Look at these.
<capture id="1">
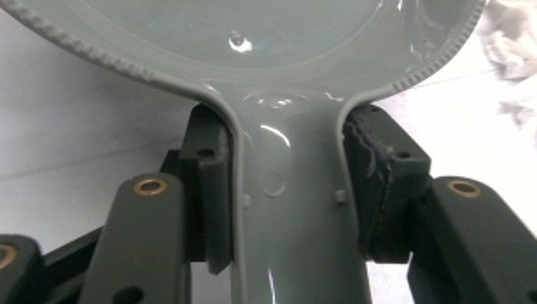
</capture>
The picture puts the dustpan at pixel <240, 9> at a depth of 11.4 centimeters.
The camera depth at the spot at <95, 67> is 13.9 centimeters.
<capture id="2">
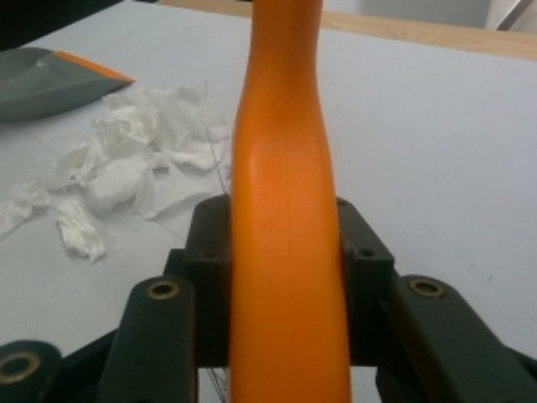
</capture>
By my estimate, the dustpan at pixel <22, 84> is 43.3 centimeters from the camera.
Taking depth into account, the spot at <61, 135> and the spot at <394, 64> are 30.6 centimeters apart.
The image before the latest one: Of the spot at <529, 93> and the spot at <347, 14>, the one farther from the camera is the spot at <529, 93>.
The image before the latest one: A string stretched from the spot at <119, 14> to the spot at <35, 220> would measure 6.7 centimeters.
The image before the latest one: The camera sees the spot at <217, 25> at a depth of 11.1 centimeters.
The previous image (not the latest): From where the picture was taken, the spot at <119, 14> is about 10.2 centimeters away.
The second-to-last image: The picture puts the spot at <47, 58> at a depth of 13.4 centimeters.
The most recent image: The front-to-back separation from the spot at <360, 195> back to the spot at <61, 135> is 9.5 centimeters.
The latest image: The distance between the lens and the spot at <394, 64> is 36.1 centimeters.
